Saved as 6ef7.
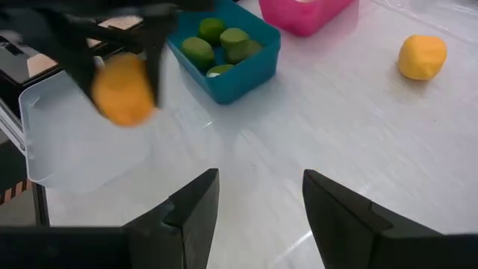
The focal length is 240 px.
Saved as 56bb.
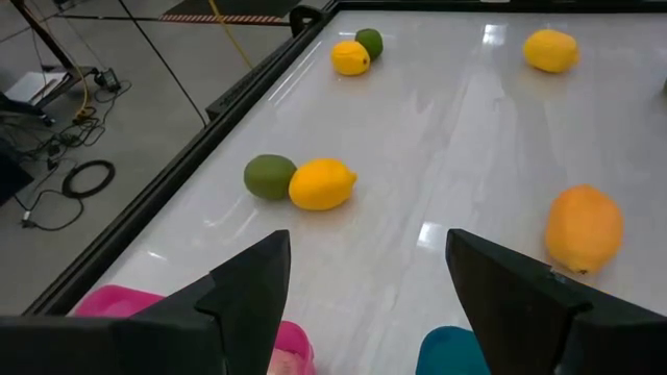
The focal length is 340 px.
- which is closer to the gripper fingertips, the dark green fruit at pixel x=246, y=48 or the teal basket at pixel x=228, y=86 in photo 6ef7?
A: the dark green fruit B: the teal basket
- B
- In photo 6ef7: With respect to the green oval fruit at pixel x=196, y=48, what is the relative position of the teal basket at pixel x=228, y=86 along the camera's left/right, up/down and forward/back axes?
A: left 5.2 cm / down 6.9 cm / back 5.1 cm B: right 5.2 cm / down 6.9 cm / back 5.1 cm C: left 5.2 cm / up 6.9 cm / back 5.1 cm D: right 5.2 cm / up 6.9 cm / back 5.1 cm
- B
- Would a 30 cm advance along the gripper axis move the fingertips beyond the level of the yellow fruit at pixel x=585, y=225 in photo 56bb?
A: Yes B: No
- A
